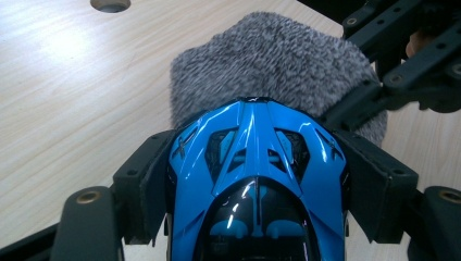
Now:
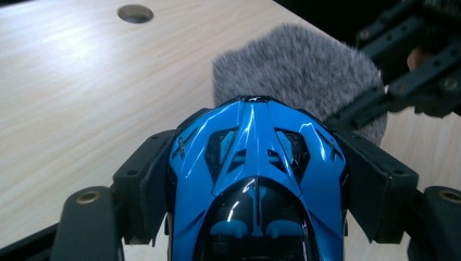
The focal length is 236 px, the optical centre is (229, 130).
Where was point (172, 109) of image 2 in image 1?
[153, 103]
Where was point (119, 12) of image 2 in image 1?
[92, 1]
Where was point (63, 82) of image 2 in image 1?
[30, 80]
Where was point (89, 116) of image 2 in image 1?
[60, 117]
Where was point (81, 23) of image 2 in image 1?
[49, 15]
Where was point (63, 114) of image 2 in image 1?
[30, 116]
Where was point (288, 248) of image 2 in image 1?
on the gripper
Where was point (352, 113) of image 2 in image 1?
moved
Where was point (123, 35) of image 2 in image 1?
[97, 26]
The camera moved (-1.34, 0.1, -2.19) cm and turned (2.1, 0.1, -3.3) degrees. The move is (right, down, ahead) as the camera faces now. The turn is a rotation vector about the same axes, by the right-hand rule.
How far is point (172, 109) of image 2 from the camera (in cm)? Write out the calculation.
In image 1: (153, 103)
Lens distortion: small
Corrected for the turn = (153, 103) rotated by (-2.1, -0.1, 3.3) degrees = (154, 107)
Shift in x = 154 - 172 = -18 px
Pixels from centre = 154 - 229 = -75 px
Depth = (focal length · move right - pixels from centre · move ahead) / shift = (236 · (-1.34) - (-75) · (-2.19)) / (-18) = (-316.24 - 164.25) / (-18) = -480.49 / (-18) = 26.7 cm
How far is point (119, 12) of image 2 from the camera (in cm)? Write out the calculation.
In image 1: (92, 1)
Lens distortion: small
Corrected for the turn = (92, 1) rotated by (-2.1, -0.1, 3.3) degrees = (101, 4)
Shift in x = 101 - 119 = -18 px
Pixels from centre = 101 - 229 = -128 px
Depth = (focal length · move right - pixels from centre · move ahead) / shift = (236 · (-1.34) - (-128) · (-2.19)) / (-18) = (-316.24 - 280.32) / (-18) = -596.56 / (-18) = 33.1 cm
